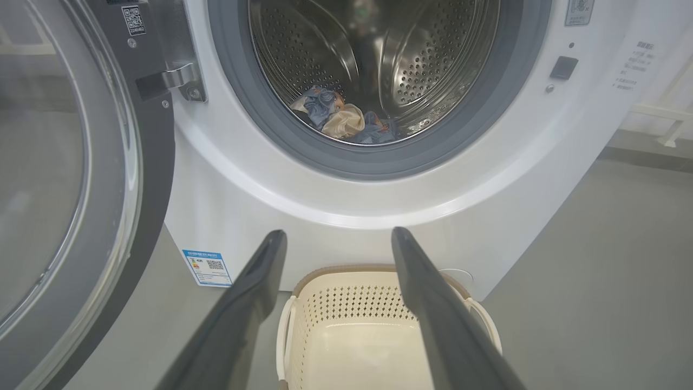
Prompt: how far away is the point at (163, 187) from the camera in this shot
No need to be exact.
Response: Along the camera's viewing axis, the point at (163, 187) is 256 mm out.

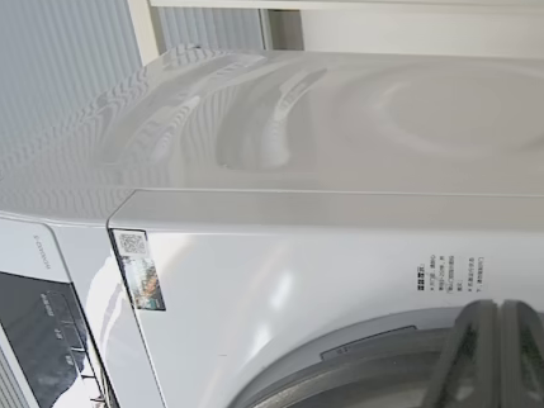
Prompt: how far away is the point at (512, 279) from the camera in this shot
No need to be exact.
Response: Along the camera's viewing axis, the point at (512, 279) is 380 mm out.

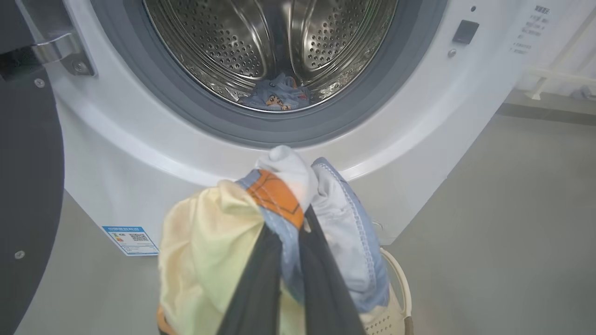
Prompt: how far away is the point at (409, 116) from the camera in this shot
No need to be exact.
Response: Along the camera's viewing axis, the point at (409, 116) is 295 mm out.

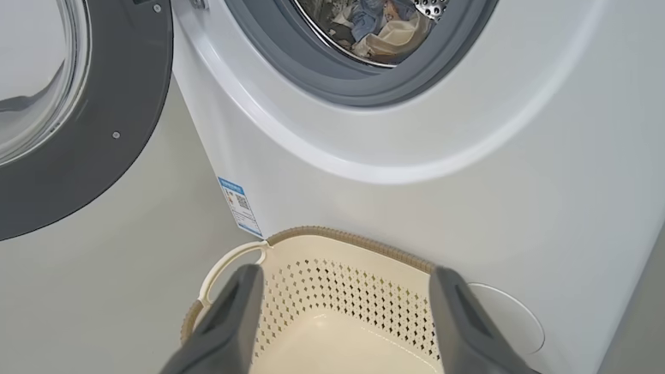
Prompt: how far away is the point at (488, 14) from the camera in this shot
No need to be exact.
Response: Along the camera's viewing axis, the point at (488, 14) is 292 mm out.

